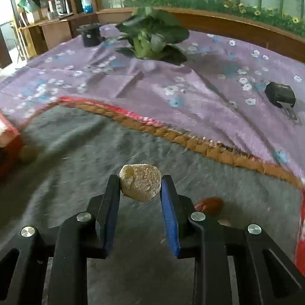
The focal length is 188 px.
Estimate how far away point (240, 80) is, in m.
0.307
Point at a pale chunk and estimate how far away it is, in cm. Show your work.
Location: (140, 182)
Edges: (136, 200), (143, 163)
Size in pixels = √((143 − 136)² + (200 − 163)²) = 38 px
Actual size ≈ 2.4 cm
Depth = focal length × actual size ÷ size in pixels = 188 × 2.4 ÷ 38 = 11.9 cm
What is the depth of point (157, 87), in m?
0.295
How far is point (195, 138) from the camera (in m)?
0.206
